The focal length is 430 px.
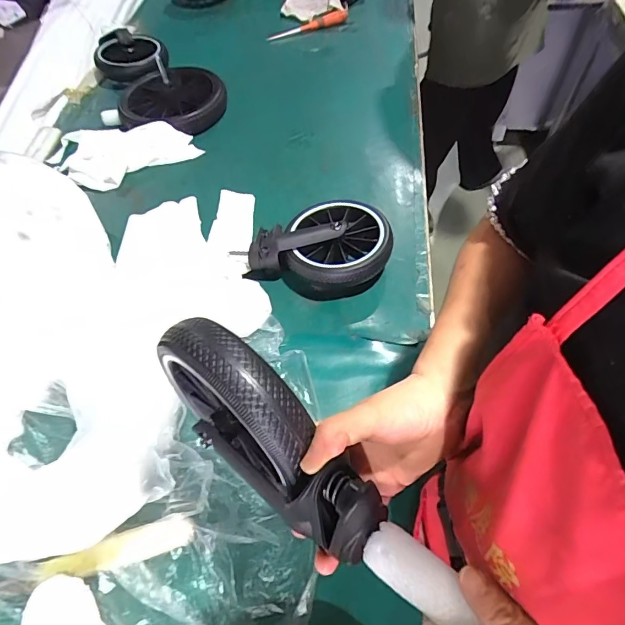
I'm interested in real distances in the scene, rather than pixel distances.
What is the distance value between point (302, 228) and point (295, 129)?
11.86 inches

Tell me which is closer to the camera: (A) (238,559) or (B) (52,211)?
(A) (238,559)

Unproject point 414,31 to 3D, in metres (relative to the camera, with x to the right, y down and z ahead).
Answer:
(0.255, -0.700, 1.033)

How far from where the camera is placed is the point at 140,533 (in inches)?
18.56

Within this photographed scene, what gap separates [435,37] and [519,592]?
1.191m

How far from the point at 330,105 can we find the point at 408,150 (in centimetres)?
21.7

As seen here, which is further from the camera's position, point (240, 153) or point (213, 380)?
point (240, 153)

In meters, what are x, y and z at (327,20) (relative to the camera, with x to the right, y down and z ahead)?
(0.037, -0.700, 0.996)

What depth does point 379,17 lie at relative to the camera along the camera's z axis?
1036mm

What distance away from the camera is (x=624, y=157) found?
20.0cm

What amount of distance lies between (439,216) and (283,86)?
895 millimetres

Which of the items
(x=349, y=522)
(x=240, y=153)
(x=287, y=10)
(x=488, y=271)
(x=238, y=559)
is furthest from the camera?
(x=287, y=10)

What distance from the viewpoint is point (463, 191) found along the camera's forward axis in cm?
160.0

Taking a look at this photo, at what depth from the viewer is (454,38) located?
1.007m

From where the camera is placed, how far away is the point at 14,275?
2.150ft

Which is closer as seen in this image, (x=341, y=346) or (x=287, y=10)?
(x=341, y=346)

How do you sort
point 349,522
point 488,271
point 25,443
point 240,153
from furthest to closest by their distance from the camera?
point 240,153 → point 25,443 → point 488,271 → point 349,522

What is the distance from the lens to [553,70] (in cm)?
145.0

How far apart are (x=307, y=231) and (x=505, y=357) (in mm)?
429

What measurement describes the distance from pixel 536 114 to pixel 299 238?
4.626 ft

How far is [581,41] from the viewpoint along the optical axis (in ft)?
4.196

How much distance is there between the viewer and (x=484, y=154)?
1.527 meters

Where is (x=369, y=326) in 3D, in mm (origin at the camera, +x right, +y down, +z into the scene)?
(79, 18, 592)
